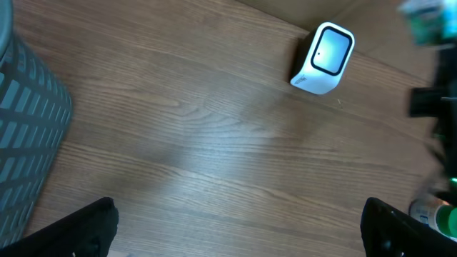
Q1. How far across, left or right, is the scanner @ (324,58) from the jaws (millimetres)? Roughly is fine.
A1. right 189 mm

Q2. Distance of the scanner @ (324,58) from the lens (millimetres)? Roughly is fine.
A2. about 461 mm

